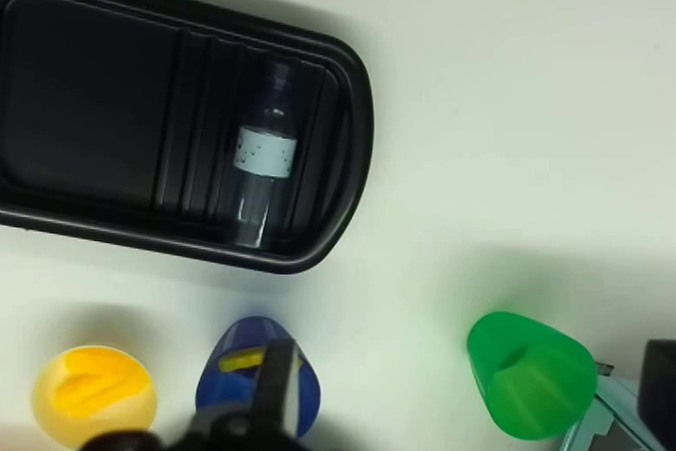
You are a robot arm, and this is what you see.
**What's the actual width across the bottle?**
35mm

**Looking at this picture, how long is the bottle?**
118mm

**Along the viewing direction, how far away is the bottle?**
389mm

